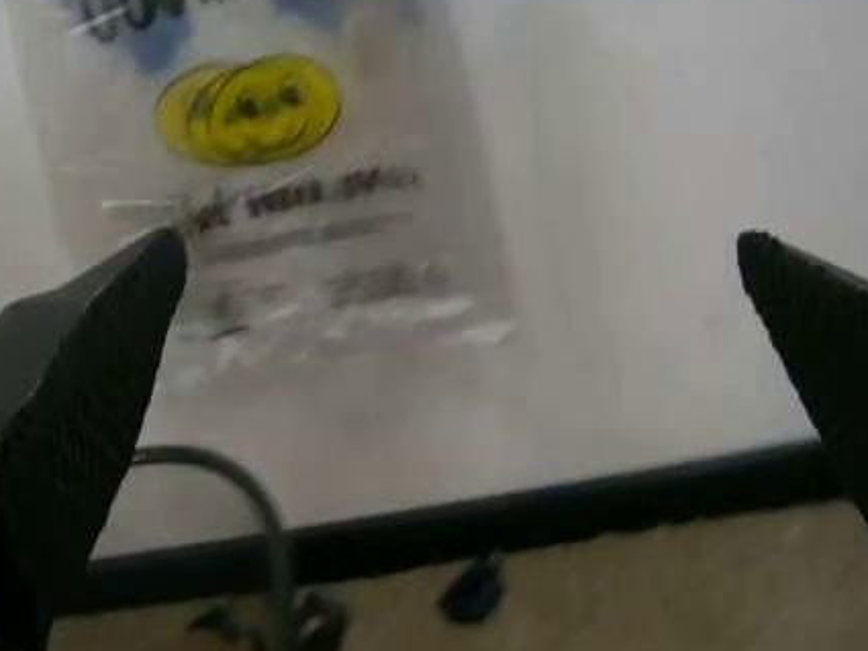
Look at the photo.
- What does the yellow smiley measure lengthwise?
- approx. 5.7 inches
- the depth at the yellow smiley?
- approx. 20.1 inches
